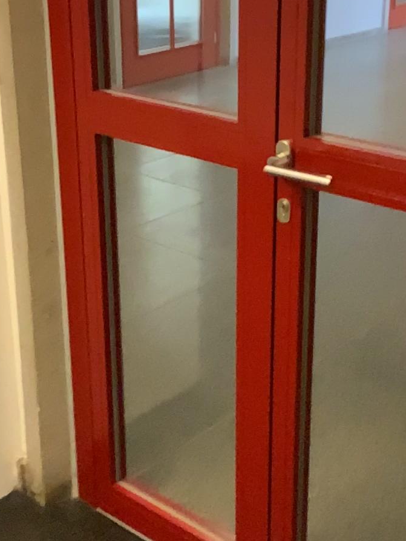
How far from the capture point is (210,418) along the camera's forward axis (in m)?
2.88

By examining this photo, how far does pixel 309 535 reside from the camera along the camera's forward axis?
2387 millimetres

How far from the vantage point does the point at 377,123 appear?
463 centimetres

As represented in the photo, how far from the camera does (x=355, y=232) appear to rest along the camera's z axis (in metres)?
4.30

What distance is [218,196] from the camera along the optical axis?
9.48ft

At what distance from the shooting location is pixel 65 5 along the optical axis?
6.51ft

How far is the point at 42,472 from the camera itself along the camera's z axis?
2505 mm

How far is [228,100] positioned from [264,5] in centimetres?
22

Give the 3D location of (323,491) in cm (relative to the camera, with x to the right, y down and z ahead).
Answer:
(32, 59, 258)

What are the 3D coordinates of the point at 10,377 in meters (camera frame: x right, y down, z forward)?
(-0.48, 0.27, 2.41)

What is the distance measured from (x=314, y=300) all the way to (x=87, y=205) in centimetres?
172

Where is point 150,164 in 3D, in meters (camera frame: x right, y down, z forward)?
(-0.15, -0.30, 2.69)

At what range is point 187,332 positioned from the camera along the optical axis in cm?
319

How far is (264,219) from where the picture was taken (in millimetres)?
1771
